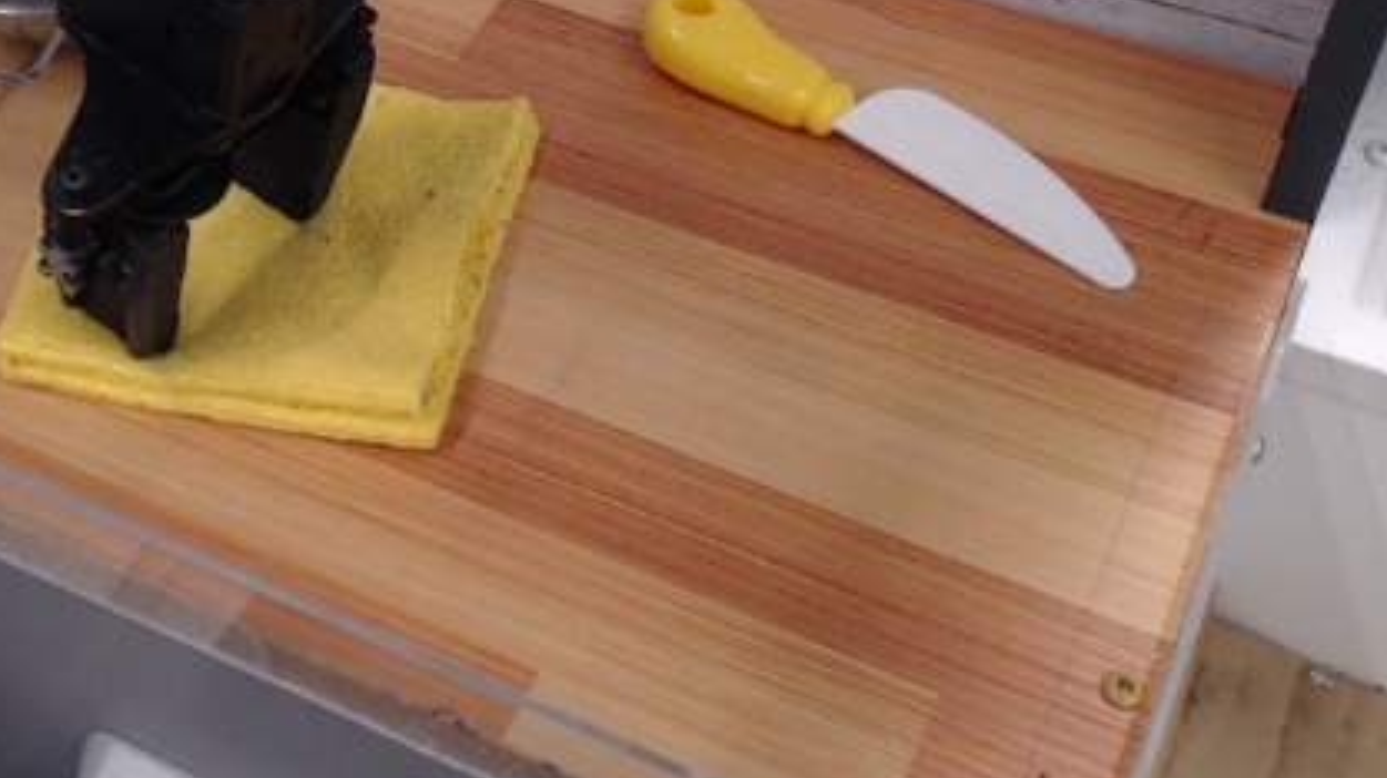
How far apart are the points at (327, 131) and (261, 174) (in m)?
0.03
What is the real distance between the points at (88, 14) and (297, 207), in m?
0.09
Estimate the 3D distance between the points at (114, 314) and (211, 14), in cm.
8.6
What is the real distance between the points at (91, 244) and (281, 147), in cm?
7.5
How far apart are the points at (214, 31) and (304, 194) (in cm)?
9.0
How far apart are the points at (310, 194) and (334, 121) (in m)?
0.03
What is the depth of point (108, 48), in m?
0.41
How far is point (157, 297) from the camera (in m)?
0.41
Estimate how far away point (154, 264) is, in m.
0.41
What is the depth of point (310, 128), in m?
0.46
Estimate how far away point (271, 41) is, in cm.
40.1
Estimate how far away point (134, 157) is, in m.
0.40
